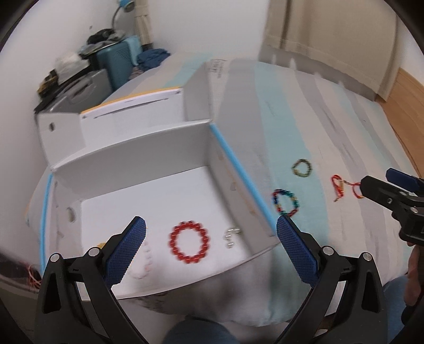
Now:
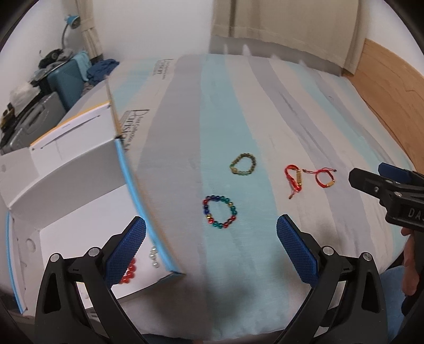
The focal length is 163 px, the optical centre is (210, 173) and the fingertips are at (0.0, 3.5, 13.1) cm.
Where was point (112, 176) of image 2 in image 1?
[191, 157]
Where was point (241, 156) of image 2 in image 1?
[299, 161]
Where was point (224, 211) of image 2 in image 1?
[288, 204]
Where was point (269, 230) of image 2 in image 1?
[320, 224]
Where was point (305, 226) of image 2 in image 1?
[345, 226]
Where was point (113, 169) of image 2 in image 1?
[194, 151]
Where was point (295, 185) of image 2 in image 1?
[338, 192]
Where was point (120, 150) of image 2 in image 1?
[220, 134]
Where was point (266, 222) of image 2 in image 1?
[318, 217]
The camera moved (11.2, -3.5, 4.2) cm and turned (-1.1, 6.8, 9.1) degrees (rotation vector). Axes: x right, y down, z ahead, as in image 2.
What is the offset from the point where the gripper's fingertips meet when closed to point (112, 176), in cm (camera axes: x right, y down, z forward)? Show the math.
Match in image 1: (191, 157)
Lens distortion: too large to triangulate
Depth ≈ 28.6 cm
Right of the camera ≈ -19.8 cm
Down from the camera ≈ 0.5 cm
Offset = (right, down, depth) - fingertips = (-19.8, 0.5, 28.6) - (0.0, 3.5, 13.1) = (-19.8, -3.0, 15.5) cm
Between the fingers? no
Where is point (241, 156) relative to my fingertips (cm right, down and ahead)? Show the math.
Match in image 1: (299, 161)
Lens distortion: too large to triangulate
Depth ≈ 37.2 cm
Right of the camera = (x - centre x) * depth / focal length = (241 - 210) * 37.2 / 163 = 7.1 cm
Down from the camera = (y - centre y) * depth / focal length = (156 - 173) * 37.2 / 163 = -3.9 cm
Offset = (right, down, depth) - fingertips = (7.1, -3.9, 37.2) - (0.0, 3.5, 13.1) = (7.1, -7.4, 24.1) cm
Between the fingers? no
